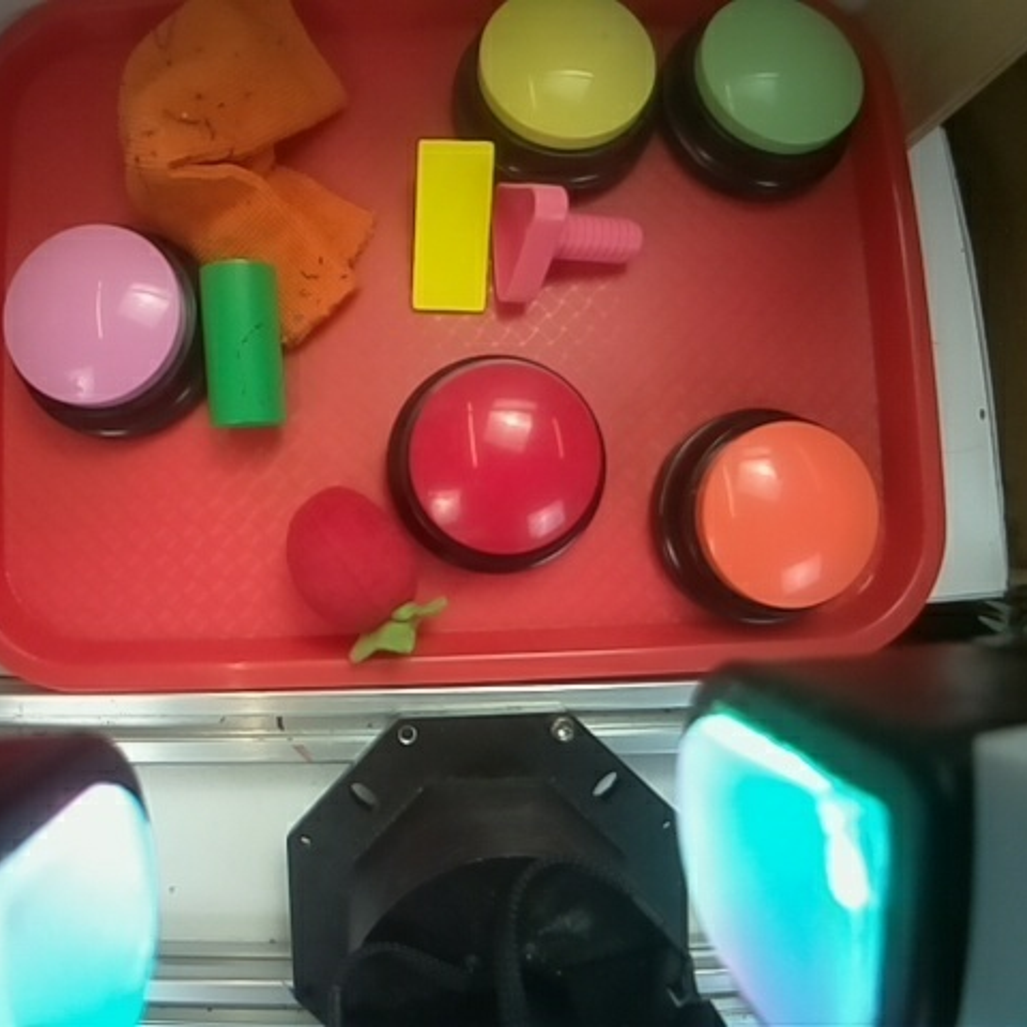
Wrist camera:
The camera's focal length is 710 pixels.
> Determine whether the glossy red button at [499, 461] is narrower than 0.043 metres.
No.
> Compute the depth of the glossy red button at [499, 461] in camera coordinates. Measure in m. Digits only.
0.258
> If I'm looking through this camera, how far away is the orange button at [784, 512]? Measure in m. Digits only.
0.262
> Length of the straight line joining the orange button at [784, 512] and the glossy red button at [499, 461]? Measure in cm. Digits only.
11.0
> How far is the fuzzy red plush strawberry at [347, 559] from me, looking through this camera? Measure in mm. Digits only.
247
